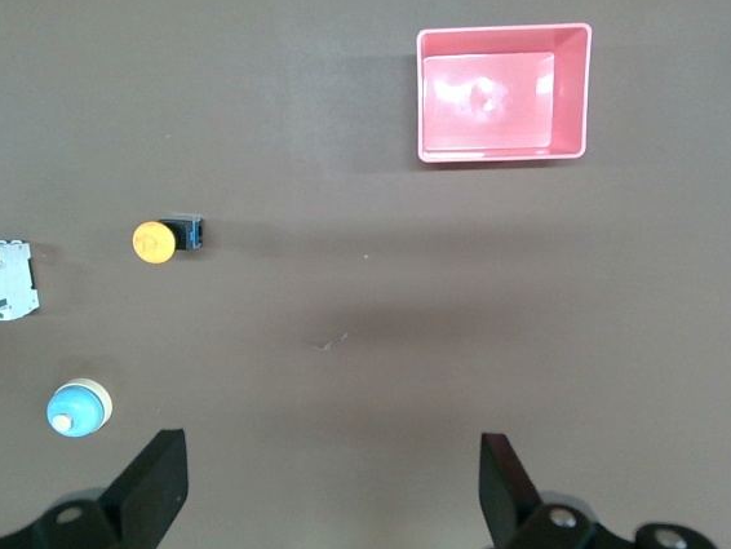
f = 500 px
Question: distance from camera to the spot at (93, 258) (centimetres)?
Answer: roughly 54.6 cm

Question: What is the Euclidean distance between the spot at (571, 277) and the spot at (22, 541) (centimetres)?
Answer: roughly 51.1 cm

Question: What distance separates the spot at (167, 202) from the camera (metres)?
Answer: roughly 0.527 m

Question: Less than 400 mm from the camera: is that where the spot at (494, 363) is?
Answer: no

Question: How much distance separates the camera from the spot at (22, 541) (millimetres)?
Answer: roughly 106 mm

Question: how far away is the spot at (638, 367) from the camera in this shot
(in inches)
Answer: roughly 21.4 in

